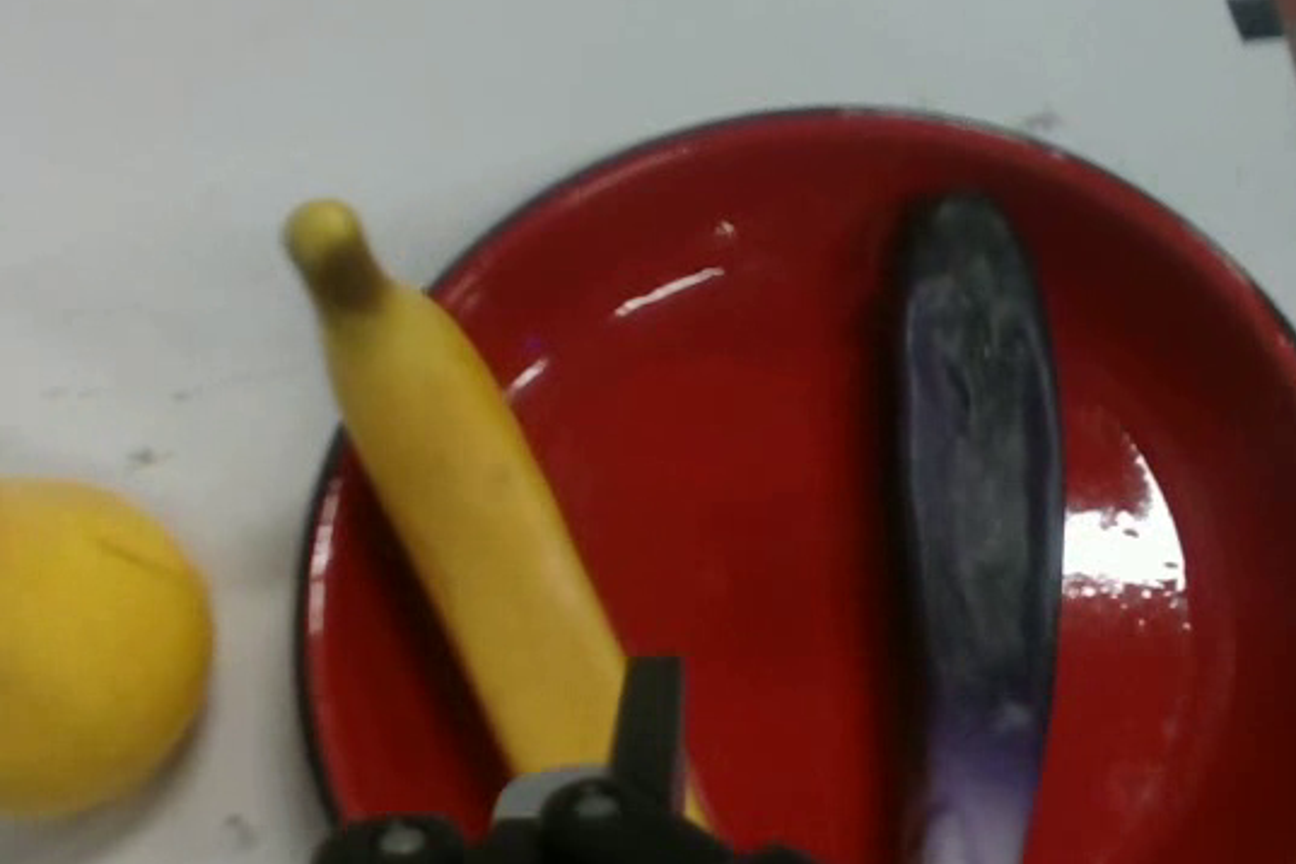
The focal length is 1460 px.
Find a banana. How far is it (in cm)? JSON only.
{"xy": [469, 503], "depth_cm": 33.1}
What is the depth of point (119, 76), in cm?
44.2
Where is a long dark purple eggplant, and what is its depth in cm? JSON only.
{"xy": [978, 382], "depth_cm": 35.4}
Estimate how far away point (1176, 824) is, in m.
0.33
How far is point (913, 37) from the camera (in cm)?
43.6
